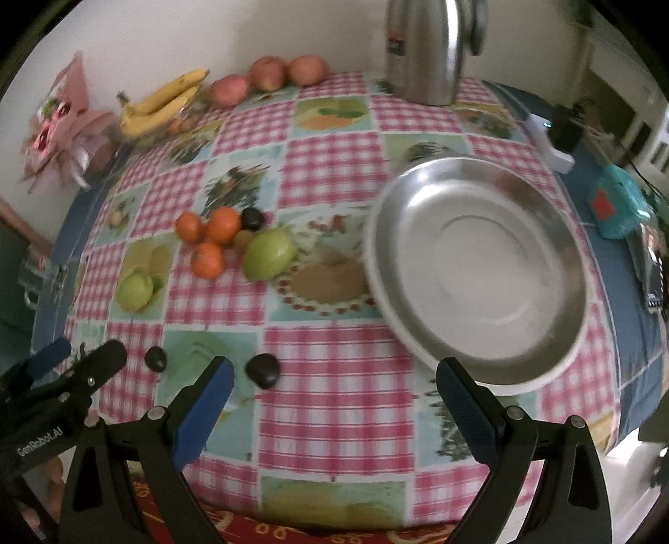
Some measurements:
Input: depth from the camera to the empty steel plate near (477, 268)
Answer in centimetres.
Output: Somewhere near 21.3 cm.
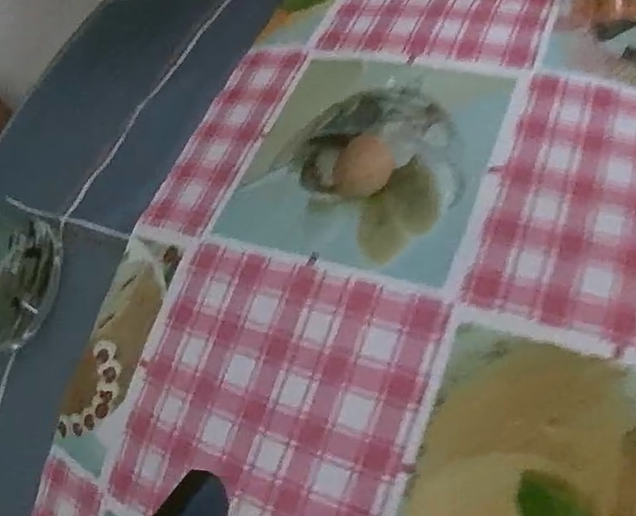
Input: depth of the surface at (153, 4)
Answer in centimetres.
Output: Somewhere near 39.7 cm.
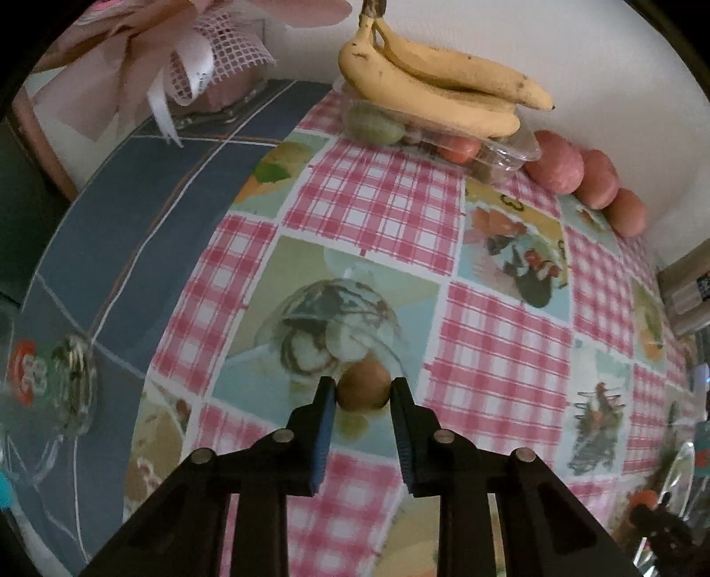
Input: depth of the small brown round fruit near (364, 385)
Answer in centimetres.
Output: Somewhere near 11.0 cm.
